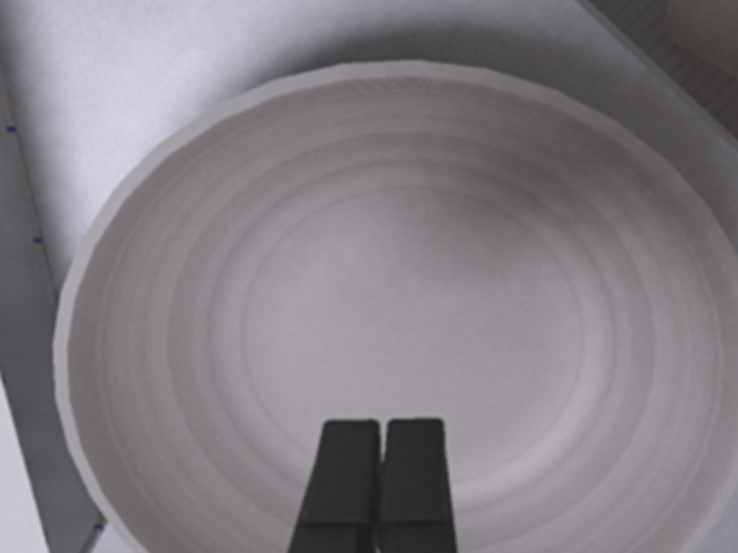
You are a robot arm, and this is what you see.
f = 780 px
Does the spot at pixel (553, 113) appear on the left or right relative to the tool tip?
right
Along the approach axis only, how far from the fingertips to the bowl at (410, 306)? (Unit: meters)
0.059 meters
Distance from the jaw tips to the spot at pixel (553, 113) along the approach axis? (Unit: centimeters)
3.2 centimeters
